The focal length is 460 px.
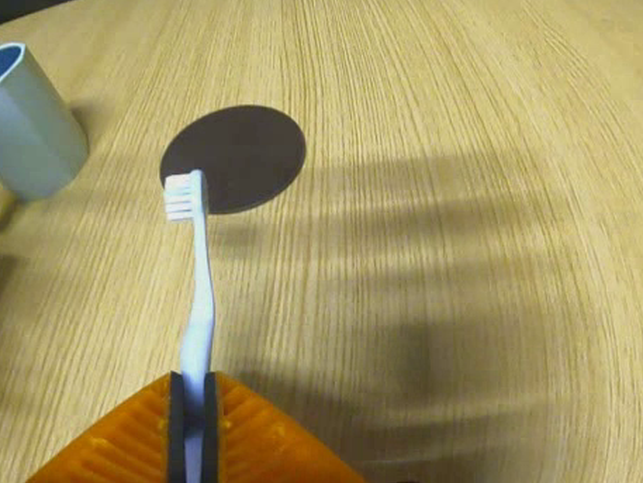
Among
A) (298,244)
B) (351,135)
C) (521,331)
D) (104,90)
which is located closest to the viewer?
(521,331)

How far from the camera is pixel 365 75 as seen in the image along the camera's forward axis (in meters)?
0.31

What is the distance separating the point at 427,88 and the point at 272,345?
0.709 ft

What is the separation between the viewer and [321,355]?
195mm

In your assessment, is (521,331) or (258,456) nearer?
(258,456)

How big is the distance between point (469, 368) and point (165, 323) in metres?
0.14

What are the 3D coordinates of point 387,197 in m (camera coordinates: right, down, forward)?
(0.036, -0.025, 0.241)

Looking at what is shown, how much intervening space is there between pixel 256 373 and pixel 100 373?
0.08 metres

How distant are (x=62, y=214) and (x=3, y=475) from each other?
0.622 ft

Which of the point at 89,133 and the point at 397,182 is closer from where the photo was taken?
the point at 397,182

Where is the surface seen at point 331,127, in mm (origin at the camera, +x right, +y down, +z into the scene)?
(8, -80, 276)

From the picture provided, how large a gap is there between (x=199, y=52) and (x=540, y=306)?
0.34 m

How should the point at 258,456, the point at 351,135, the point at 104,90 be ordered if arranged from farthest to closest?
1. the point at 104,90
2. the point at 351,135
3. the point at 258,456

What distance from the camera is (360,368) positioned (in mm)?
190

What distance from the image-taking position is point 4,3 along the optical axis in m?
0.49

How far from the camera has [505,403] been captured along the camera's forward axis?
0.17 metres

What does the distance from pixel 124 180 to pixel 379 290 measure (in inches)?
7.02

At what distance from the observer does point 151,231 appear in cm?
24.2

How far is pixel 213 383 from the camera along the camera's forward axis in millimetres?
136

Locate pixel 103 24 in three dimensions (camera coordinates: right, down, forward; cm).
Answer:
(-24.4, -29.1, 42.6)

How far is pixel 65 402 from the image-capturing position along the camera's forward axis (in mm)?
184

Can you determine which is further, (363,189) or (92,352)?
(363,189)

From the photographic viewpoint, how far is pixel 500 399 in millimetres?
175
